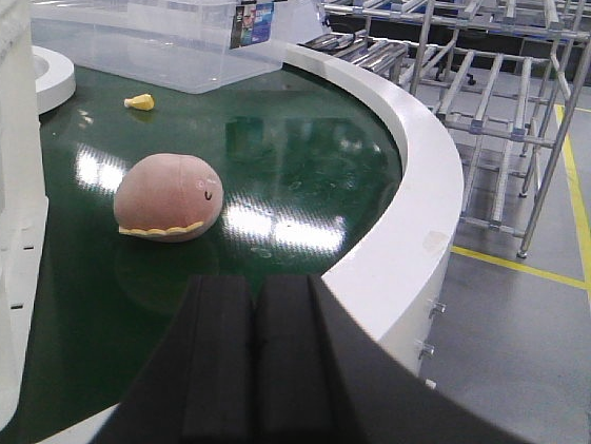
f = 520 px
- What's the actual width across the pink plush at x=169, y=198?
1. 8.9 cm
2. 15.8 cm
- 1. 8.9 cm
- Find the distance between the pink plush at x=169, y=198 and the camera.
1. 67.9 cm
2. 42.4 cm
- 2. 42.4 cm
